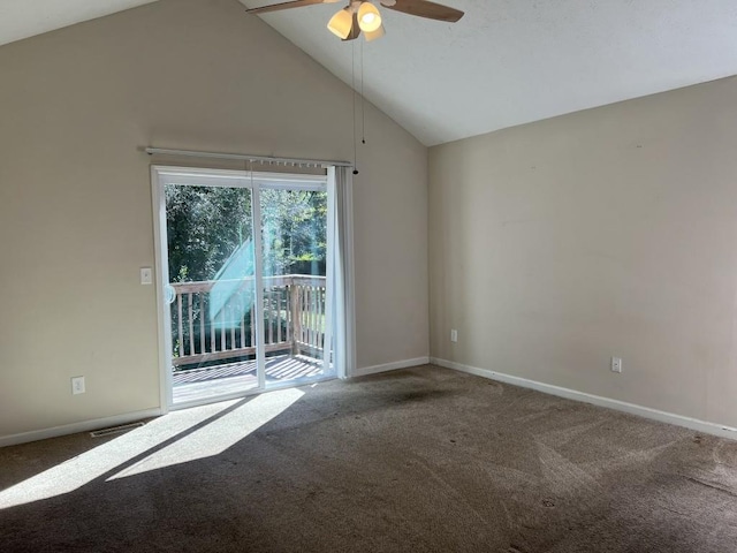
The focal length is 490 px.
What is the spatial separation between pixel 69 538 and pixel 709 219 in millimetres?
4222

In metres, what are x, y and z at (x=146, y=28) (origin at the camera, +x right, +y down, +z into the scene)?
(-1.74, -1.95, 3.83)

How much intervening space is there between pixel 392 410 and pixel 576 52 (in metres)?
3.00

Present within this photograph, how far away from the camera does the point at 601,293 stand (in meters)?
3.97

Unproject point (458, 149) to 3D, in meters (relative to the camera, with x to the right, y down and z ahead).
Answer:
(0.95, -1.33, 5.11)

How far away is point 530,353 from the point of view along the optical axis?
4547mm

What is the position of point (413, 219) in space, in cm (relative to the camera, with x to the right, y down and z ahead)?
(50, -63, 541)

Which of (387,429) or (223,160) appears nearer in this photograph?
(387,429)

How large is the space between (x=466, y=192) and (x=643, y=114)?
5.89ft

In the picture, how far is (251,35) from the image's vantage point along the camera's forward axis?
4.32 meters

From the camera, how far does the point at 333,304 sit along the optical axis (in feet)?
16.2

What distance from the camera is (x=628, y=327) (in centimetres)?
381

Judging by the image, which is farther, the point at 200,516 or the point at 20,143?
the point at 20,143

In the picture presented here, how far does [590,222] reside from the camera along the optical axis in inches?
158

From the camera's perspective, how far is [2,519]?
2.46 metres

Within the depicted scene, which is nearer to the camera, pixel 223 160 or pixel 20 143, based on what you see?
pixel 20 143

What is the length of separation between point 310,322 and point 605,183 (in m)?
2.96

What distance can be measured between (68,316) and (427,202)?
11.9 feet

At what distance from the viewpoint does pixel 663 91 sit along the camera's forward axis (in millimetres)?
3516

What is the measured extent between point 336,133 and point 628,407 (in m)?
3.54

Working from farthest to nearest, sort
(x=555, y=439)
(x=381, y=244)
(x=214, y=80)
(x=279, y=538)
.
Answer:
(x=381, y=244) > (x=214, y=80) > (x=555, y=439) > (x=279, y=538)

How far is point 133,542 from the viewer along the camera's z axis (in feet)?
7.44

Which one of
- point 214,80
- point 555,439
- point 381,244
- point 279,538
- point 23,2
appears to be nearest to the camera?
point 279,538
